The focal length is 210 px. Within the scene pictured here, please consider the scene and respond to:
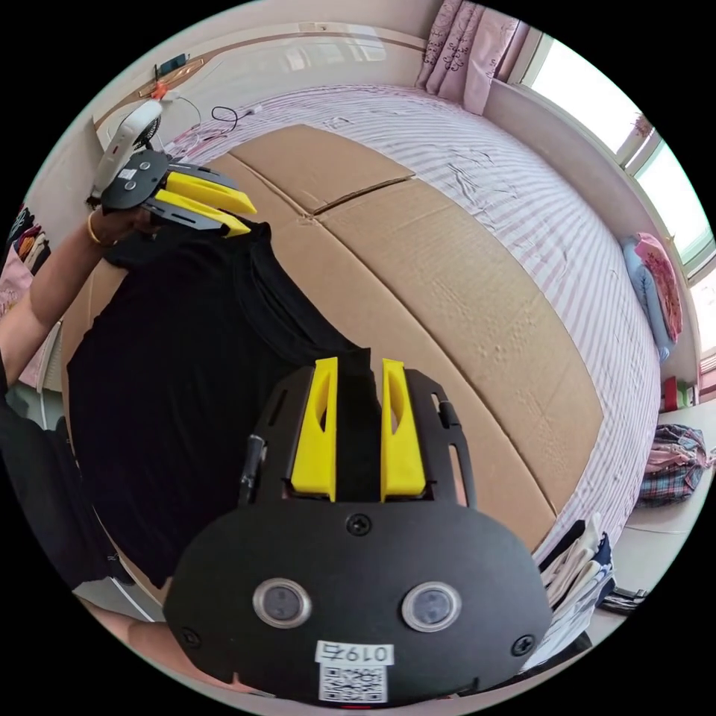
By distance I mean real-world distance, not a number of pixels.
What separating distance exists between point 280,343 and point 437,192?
1.728 feet

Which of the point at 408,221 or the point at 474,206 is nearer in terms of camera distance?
the point at 408,221

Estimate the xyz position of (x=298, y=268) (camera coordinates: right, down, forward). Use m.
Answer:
(-0.105, -0.160, 0.330)

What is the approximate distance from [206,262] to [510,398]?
0.613 m

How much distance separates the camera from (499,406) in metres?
0.305

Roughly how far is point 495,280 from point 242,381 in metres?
0.496

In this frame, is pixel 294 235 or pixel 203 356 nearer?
pixel 203 356

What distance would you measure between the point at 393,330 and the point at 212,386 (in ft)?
0.949

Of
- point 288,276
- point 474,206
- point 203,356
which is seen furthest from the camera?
point 474,206

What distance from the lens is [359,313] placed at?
12.60 inches

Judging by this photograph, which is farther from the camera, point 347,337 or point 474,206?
point 474,206

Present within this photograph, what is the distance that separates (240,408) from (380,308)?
0.259 m

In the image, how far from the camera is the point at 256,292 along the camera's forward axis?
0.302 meters

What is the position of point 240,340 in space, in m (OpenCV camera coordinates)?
(-0.179, -0.032, 0.284)

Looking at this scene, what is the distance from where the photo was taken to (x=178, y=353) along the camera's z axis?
10.60 inches

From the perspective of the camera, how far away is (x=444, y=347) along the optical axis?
1.047 feet

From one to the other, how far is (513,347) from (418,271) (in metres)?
0.229

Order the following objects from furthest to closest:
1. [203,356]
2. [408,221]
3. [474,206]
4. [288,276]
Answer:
1. [474,206]
2. [408,221]
3. [288,276]
4. [203,356]

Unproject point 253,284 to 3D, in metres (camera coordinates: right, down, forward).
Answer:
(-0.175, -0.126, 0.304)

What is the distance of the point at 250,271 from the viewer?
0.308 metres

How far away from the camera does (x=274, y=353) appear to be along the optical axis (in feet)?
0.933

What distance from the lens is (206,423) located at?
0.828ft

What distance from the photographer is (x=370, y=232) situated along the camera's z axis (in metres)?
0.359
